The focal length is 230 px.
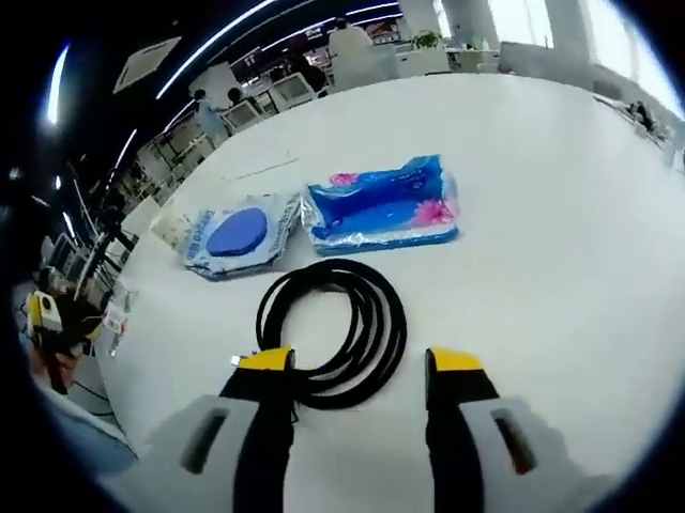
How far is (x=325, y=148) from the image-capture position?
36.1cm

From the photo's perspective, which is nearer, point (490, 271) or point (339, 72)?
point (490, 271)

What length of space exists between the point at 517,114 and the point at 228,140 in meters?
1.21

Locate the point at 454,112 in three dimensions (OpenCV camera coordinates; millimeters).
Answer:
(182, -252, 329)

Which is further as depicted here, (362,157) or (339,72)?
(339,72)

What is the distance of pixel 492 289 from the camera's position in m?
0.13

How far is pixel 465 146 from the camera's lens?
24.7 cm

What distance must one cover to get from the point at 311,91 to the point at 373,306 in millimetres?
2636

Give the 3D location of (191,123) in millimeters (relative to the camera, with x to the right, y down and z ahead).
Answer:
(-3731, -2888, 3495)

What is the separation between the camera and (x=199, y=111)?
7.949 ft

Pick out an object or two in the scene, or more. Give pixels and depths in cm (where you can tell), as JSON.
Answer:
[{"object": "white table", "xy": [557, 246]}, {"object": "coiled black cable", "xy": [394, 327]}, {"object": "blue lid", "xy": [238, 236], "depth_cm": 24.7}, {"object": "blue tissue pack", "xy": [383, 205], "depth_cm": 20.3}]

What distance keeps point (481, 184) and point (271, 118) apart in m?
0.99

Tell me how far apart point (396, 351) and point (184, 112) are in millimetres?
5917

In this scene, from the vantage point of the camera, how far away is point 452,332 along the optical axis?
0.13 meters

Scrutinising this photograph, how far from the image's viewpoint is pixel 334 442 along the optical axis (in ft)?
0.33

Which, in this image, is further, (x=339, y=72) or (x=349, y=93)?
(x=339, y=72)

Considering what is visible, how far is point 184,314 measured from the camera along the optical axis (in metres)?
0.21

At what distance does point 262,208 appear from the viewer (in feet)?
0.88
